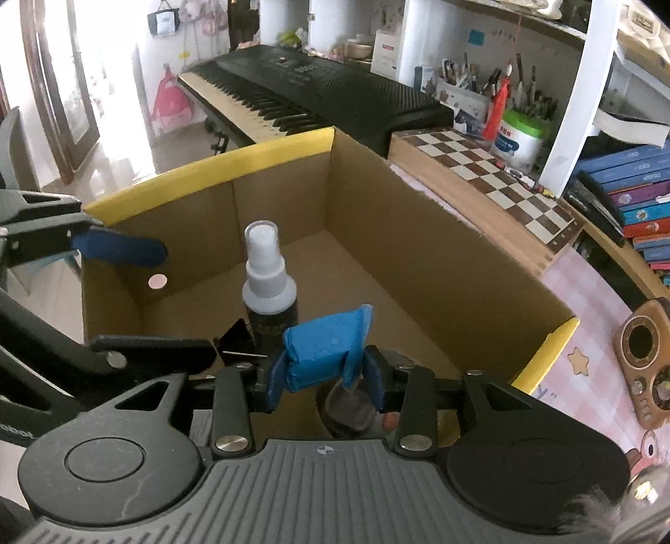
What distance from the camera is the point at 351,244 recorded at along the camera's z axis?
30.2 cm

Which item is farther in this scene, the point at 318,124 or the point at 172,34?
the point at 172,34

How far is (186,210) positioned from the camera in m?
0.221

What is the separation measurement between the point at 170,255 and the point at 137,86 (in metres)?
2.357

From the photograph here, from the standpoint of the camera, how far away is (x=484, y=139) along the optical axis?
438 mm

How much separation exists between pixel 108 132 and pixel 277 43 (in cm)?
243.5

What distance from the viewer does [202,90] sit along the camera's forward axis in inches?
27.31

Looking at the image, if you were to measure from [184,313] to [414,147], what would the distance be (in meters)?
0.359

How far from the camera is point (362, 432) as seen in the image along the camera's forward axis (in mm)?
164

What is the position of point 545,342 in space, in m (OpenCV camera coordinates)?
(0.122, 0.035, 0.137)

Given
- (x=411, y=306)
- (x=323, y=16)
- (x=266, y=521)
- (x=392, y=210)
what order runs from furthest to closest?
(x=323, y=16)
(x=411, y=306)
(x=392, y=210)
(x=266, y=521)

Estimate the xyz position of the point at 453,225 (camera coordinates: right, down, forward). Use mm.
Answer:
(82, -34, 184)

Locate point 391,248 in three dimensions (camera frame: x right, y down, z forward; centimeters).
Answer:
(5.6, -2.4, 25.1)

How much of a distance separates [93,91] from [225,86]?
3.045 m

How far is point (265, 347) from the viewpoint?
0.202 meters

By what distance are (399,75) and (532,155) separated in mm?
351

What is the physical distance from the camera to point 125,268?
219 millimetres

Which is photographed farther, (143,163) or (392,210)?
(143,163)

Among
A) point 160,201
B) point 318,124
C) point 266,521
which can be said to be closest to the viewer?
point 266,521

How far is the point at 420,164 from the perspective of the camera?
0.399 meters

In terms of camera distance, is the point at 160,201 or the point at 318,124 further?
the point at 318,124

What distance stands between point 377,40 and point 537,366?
2.711 feet

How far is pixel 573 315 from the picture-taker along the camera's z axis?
12.9cm
